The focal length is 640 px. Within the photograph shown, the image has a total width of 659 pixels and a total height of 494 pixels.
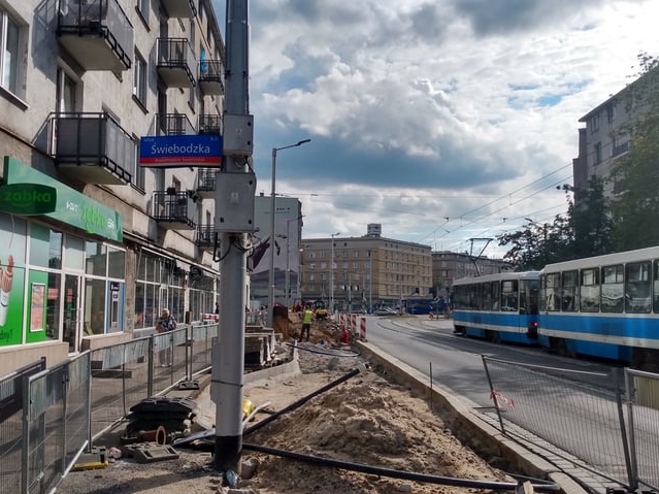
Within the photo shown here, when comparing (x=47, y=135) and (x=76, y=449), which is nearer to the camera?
(x=76, y=449)

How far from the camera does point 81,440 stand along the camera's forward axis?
648 centimetres

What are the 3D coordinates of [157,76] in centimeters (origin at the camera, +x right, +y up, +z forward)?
(-654, 646, 2410)

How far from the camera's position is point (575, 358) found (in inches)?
856

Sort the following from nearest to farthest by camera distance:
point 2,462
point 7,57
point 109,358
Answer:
point 2,462, point 109,358, point 7,57

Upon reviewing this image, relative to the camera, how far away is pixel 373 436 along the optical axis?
7.24 meters

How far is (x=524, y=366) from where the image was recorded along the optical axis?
27.0 feet

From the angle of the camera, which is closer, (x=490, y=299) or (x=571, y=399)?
(x=571, y=399)

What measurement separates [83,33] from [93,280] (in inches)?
249

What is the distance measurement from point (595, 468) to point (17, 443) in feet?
17.6

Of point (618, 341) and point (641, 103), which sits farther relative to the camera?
point (641, 103)

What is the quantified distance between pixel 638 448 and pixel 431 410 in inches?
211

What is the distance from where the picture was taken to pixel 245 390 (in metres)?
13.9

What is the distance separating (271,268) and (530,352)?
15559mm

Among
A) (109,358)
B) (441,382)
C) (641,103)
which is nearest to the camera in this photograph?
(109,358)

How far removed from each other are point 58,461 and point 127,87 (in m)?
16.4

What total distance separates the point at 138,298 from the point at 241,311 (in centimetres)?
1590

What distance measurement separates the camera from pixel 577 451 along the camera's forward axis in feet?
23.1

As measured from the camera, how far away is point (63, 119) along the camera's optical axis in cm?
1425

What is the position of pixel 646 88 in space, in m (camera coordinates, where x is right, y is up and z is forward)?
(14.24, 7.15, 29.43)

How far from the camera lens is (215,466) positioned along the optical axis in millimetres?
6509

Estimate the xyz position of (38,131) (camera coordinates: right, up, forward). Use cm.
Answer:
(-616, 245, 1335)

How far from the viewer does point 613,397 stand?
20.8 ft
